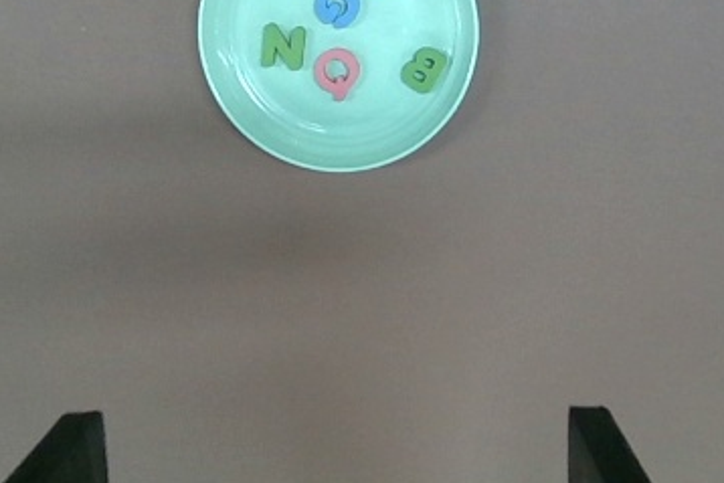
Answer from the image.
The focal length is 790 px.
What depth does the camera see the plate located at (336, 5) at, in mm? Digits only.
569
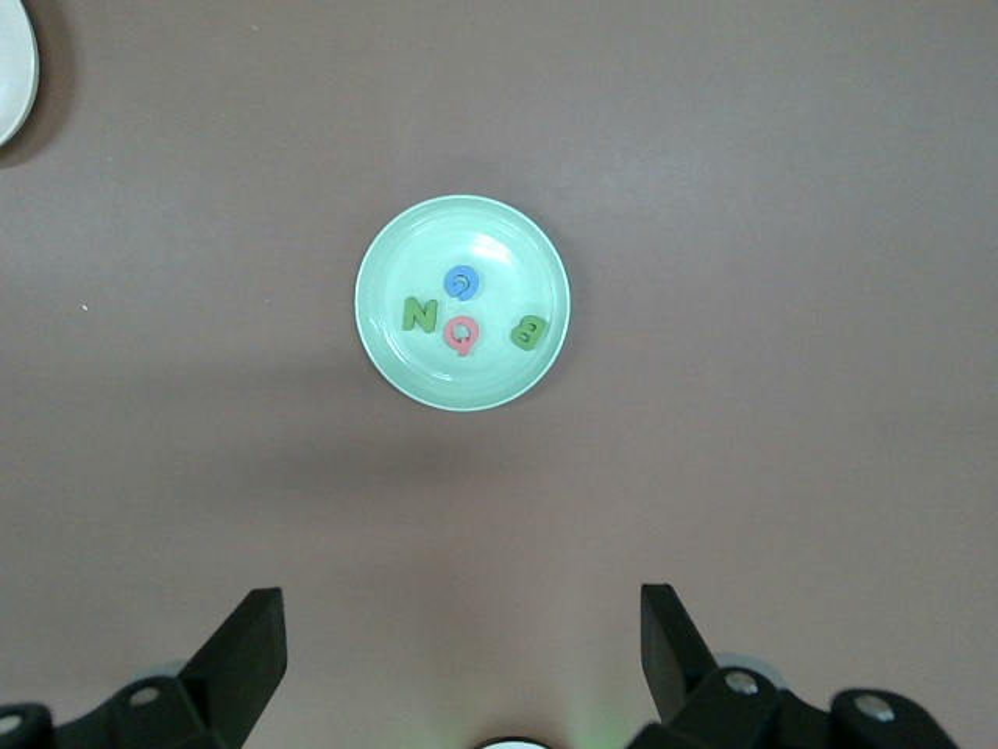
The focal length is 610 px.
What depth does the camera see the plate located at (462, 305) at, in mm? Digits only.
577
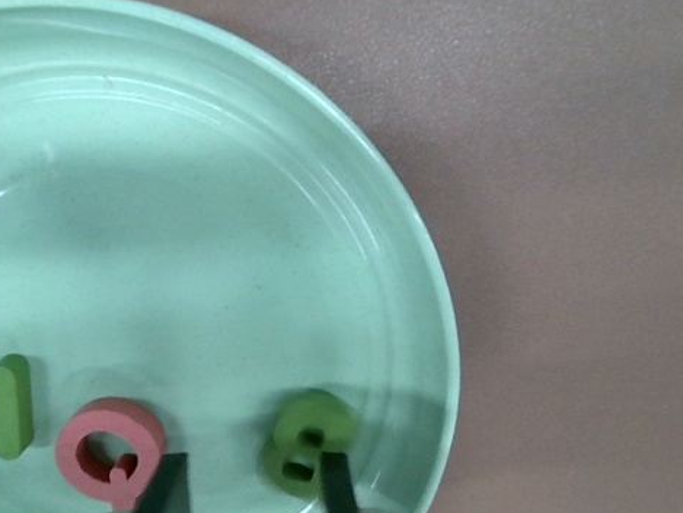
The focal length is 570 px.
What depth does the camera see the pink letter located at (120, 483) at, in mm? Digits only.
174
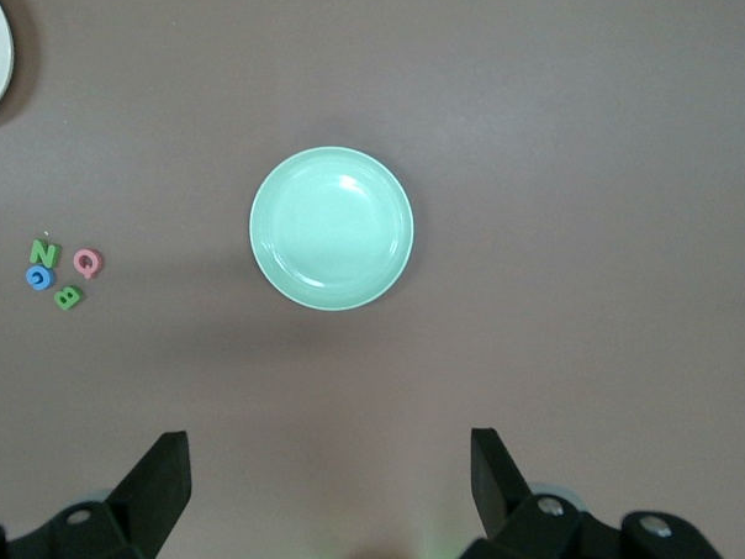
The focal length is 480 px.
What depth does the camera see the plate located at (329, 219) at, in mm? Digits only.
596
